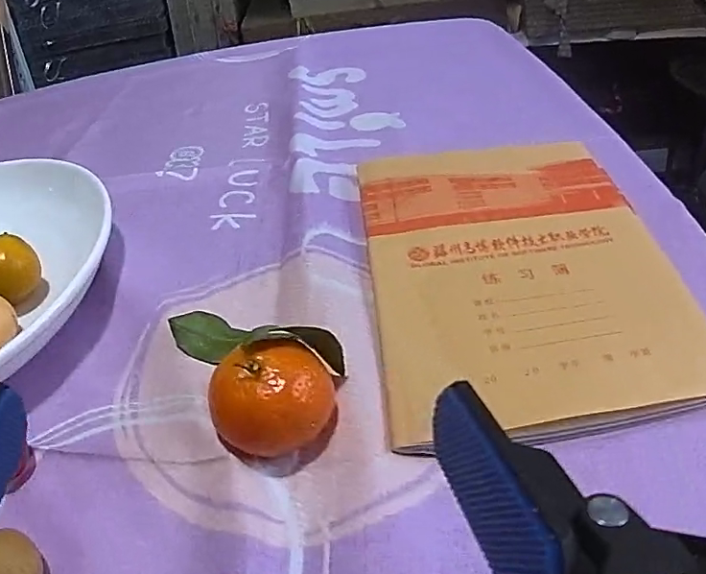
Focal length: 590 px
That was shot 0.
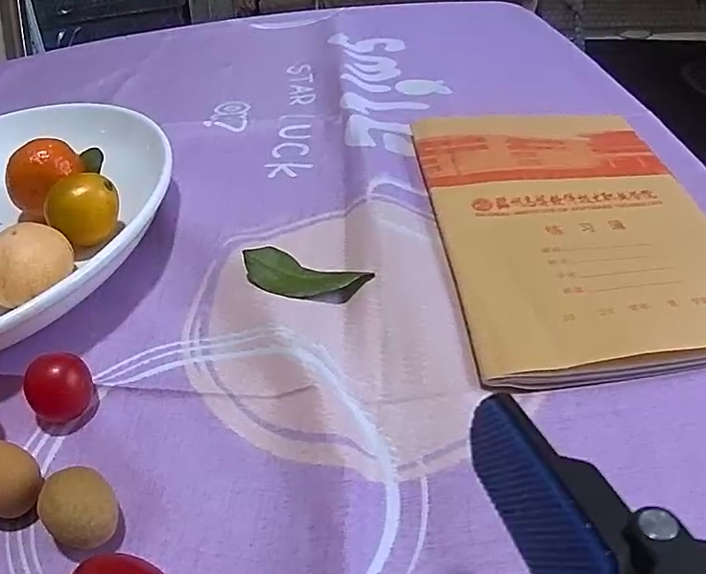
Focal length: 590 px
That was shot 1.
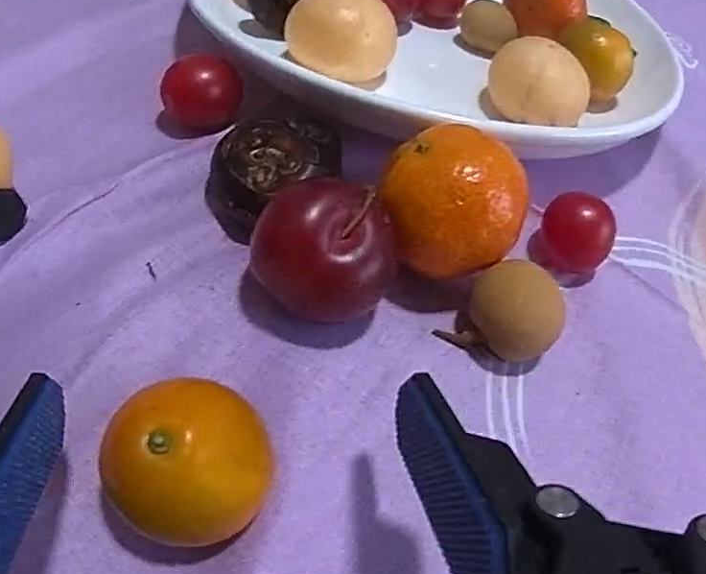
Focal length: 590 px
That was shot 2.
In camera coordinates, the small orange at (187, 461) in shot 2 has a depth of eleven centimetres.
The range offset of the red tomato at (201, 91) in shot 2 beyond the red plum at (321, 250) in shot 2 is six centimetres.
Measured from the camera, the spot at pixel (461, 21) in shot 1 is fifty-eight centimetres away.
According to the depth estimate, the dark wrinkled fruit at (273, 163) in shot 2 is eighteen centimetres from the camera.
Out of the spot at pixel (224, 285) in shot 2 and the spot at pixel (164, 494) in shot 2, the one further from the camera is the spot at pixel (224, 285) in shot 2.
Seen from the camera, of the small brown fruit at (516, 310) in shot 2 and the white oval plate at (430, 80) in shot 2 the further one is the white oval plate.
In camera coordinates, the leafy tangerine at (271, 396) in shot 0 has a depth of twenty centimetres.
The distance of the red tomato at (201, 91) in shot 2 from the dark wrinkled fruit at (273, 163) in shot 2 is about five centimetres.
